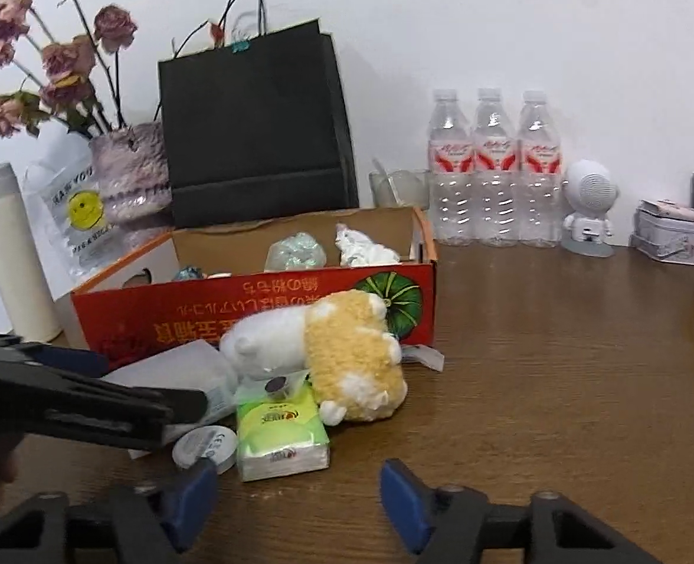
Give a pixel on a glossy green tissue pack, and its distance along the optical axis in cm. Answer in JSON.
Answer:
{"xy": [279, 435], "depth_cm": 22.3}

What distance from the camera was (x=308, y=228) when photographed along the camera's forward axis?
0.547 m

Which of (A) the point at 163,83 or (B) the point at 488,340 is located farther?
(A) the point at 163,83

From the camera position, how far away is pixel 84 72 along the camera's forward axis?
1.561 ft

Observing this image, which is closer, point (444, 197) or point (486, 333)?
point (486, 333)

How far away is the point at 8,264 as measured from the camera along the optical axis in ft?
1.308

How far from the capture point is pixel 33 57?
640mm

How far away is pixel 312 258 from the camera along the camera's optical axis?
0.499 metres

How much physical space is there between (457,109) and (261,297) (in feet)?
1.350

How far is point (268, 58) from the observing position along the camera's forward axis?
1.705 feet

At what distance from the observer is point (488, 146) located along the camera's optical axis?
0.559m

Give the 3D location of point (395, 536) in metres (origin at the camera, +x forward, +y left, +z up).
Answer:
(0.176, -0.025, -0.115)

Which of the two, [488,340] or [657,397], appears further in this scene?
[488,340]

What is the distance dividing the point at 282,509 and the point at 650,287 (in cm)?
48.4

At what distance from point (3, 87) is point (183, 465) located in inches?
37.82

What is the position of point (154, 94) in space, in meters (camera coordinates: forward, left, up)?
(0.652, 0.313, 0.336)

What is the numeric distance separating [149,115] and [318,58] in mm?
345

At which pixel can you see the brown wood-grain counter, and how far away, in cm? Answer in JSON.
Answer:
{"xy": [563, 386], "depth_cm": 27.6}

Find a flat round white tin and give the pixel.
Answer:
[207,448]

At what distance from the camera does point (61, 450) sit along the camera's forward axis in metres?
0.246
